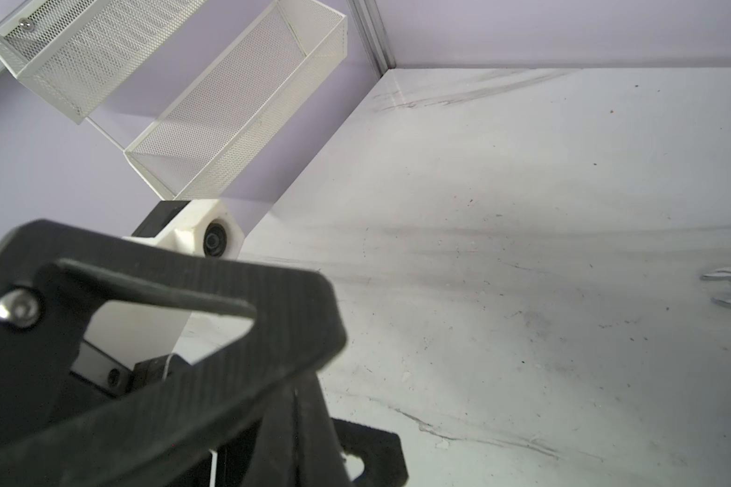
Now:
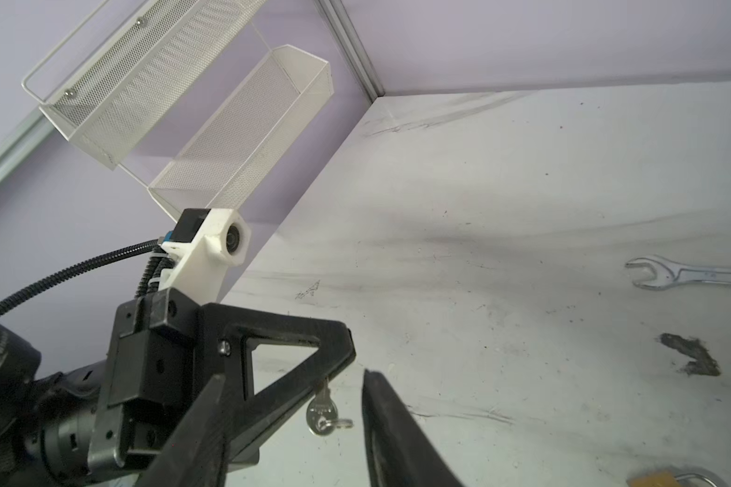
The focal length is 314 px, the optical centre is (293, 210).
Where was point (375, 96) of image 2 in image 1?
[385, 68]
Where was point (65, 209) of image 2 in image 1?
[21, 171]
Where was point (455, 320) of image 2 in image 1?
[485, 327]
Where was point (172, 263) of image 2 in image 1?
moved
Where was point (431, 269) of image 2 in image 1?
[455, 265]
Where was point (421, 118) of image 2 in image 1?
[440, 94]
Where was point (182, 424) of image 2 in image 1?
on the gripper
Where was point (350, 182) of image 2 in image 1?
[357, 161]
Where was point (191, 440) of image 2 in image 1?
on the gripper
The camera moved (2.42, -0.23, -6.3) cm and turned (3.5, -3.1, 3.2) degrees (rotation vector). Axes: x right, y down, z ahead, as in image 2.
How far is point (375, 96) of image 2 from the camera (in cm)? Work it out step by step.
In image 1: (385, 68)
Lens distortion: small, but non-square pixels can throw off triangulation
Estimated depth ≈ 73.1 cm
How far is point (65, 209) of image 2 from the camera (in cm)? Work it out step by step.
In image 1: (21, 171)
Lens distortion: small
With the camera's turn undone = (21, 171) rotated by (-3.5, 3.1, -3.2) degrees = (49, 206)
Disparity in x = 49 - 65 = -16 px
Pixels from centre = 49 - 293 = -244 px
Depth = (focal length × move right - pixels from centre × move ahead) / disparity = (314 × 2.42 - (-244) × (-6.3)) / (-16) = (759.88 - 1537.2) / (-16) = -777.32 / (-16) = 48.6 cm
